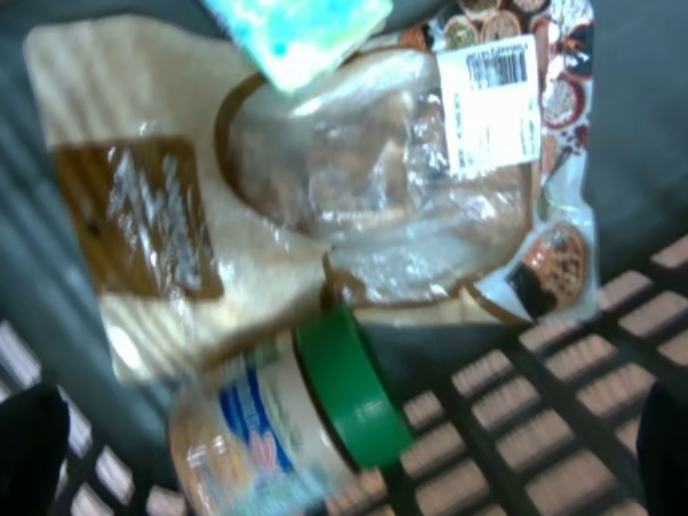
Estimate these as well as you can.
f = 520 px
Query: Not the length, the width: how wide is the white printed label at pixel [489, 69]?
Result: roughly 1.5 inches
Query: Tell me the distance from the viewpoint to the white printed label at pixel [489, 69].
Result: roughly 8.0 inches
